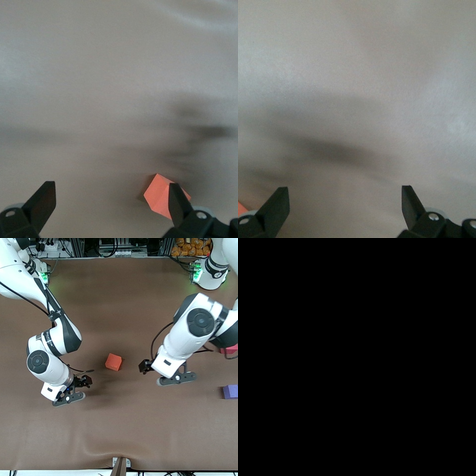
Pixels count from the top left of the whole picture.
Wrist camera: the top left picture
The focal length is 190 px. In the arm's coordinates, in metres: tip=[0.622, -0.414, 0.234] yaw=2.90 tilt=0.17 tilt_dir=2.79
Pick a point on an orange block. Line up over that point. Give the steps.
Orange block: pixel (159, 195)
Where the gripper would land: (100, 139)
Gap right in the image ≈ 0.112 m
Gap up in the image ≈ -0.110 m
Image right, in the arm's axes = (cos(yaw), sin(yaw)) = (cos(2.90), sin(2.90)) = (-0.971, 0.239)
Image up, in the arm's axes = (-sin(yaw), cos(yaw)) = (-0.239, -0.971)
Move = gap right × image right + gap up × image up = 0.112 × (-0.971, 0.239) + (-0.110) × (-0.239, -0.971) = (-0.082, 0.134) m
New position = tip + move = (0.622, -0.414) + (-0.082, 0.134) = (0.540, -0.280) m
Distance to move = √((-0.082)² + 0.134²) = 0.157 m
Lined up already (within 0.02 m)? 0.157 ≥ 0.02, so no
